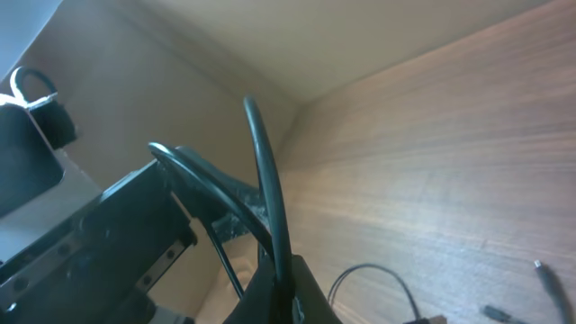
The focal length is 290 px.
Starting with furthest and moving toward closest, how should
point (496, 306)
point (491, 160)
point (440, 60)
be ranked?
point (440, 60)
point (491, 160)
point (496, 306)

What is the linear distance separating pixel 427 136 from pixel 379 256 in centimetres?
21.4

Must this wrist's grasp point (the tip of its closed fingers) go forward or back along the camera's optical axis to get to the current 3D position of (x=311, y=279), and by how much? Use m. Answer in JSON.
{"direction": "back", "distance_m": 0.022}

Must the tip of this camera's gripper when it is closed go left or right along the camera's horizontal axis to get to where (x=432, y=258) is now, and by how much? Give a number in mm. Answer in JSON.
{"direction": "right", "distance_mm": 190}

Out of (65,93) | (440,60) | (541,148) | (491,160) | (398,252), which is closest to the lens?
(541,148)

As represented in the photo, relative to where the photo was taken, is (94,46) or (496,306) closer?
(496,306)

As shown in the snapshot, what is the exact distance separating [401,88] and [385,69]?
0.387 ft

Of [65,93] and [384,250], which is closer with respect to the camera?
[384,250]

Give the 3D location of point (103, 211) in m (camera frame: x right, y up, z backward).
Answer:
(-0.094, -0.026, -0.150)

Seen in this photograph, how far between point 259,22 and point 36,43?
0.60 meters

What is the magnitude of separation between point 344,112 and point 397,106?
0.19m

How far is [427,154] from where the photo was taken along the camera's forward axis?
46.6 cm

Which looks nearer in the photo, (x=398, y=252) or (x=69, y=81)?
(x=398, y=252)

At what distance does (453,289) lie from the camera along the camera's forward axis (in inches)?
13.18

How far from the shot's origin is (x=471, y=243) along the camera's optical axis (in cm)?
34.4

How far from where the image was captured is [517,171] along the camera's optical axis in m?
0.34

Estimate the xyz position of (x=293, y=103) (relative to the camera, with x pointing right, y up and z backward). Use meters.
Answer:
(0.032, 0.209, -1.047)

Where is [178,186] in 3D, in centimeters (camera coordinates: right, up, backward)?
(-6.2, -1.5, -17.0)

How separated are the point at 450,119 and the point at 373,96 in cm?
24.5

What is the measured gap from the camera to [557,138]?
0.33 metres

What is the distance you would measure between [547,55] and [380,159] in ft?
0.91

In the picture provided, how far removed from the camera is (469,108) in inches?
17.54

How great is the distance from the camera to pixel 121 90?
843 mm

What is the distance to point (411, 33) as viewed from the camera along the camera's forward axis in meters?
0.59

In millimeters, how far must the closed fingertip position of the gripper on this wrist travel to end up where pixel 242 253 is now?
793

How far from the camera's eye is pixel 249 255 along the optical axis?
80.2 cm

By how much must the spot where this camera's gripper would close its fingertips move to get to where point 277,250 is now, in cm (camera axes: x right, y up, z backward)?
(-0.2, 1.1, 1.6)
